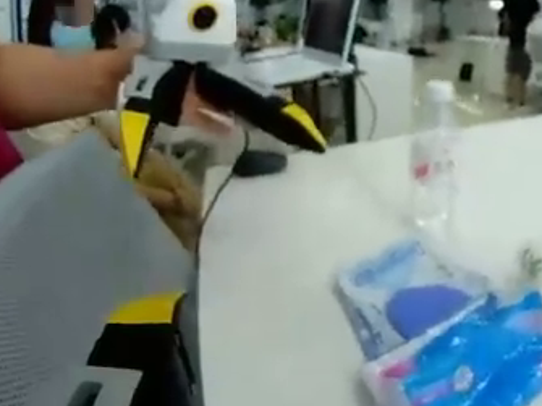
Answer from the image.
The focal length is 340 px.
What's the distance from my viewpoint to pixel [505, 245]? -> 32.5 centimeters.
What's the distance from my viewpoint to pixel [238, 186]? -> 56.2 centimeters.
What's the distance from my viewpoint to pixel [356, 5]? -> 61.1 centimeters.
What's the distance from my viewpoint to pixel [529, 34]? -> 200.7 centimeters.
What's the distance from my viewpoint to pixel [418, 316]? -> 26.8 centimeters.
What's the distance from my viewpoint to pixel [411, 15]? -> 437.9 centimeters.
